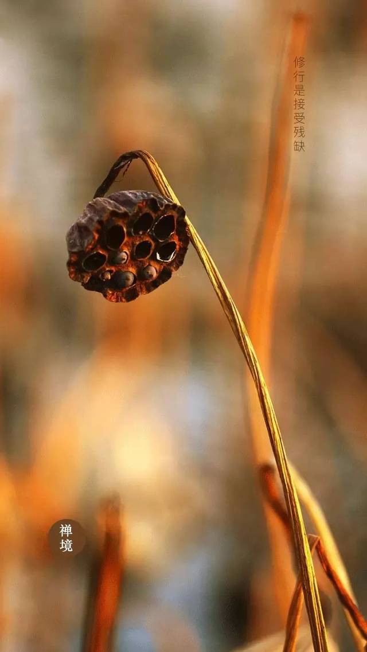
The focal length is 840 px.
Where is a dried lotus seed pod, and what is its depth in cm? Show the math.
Position in the image: (127, 243)
Opposite edges: (69, 271), (184, 218)
Size in pixels = √((184 − 69)² + (271 − 218)²) = 127 px
True size ≈ 8.0 cm
Depth = focal length × true size ÷ size in pixels = 840 × 8.0 ÷ 127 = 52.9 cm
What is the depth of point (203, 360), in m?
0.772
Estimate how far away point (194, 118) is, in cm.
76.6
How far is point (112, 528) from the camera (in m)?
0.750
